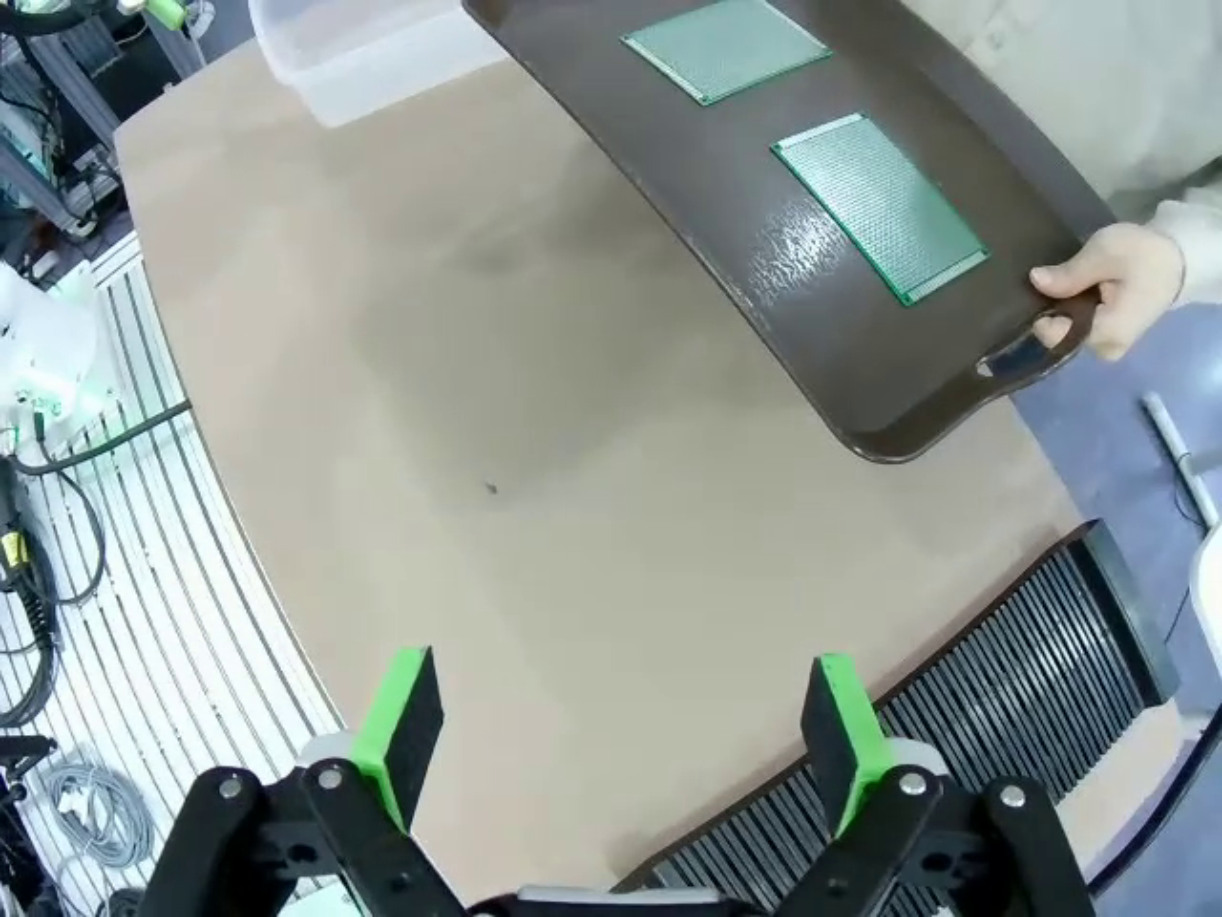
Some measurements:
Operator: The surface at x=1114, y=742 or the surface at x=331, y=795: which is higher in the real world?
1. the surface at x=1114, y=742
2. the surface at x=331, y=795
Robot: 2.
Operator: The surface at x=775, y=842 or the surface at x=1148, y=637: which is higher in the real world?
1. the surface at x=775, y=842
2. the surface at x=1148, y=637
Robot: 2.
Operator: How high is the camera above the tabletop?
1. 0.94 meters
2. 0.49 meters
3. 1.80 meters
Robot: 2.
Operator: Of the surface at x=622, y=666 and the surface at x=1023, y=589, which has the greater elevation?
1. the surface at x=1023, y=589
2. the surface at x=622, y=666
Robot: 1.
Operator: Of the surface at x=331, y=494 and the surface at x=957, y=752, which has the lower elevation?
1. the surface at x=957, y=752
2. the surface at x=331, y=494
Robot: 2.
